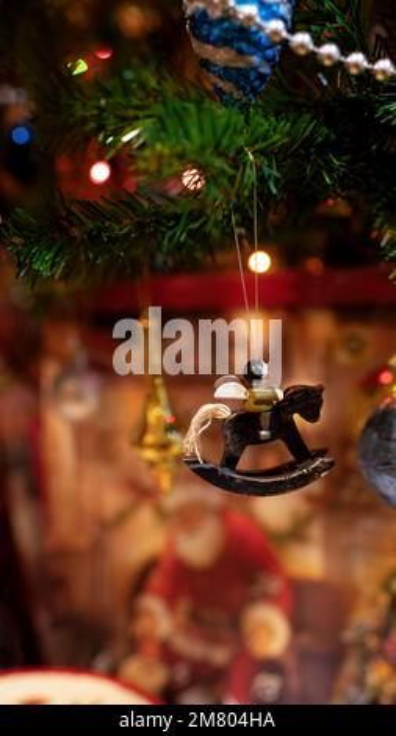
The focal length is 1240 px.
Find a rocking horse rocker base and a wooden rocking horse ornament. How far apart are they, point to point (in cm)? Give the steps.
Rocking horse rocker base: at (265, 476), depth: about 55.8 cm
Wooden rocking horse ornament: at (259, 431), depth: about 56.7 cm
Offset in the image plane: about 2.0 cm
Depth offset = 56.7 - 55.8 = 0.9 cm
Total distance = sqrt(offset in the image plane^2 + depth offset^2) = sqrt(2.0^2 + 0.9^2) = 2.2 cm
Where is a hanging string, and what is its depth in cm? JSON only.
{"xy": [255, 224], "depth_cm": 56.6}
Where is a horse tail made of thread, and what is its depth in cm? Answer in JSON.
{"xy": [202, 425], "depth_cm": 59.0}
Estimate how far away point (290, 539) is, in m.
0.97
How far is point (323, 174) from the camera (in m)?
0.57
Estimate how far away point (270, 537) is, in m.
0.98
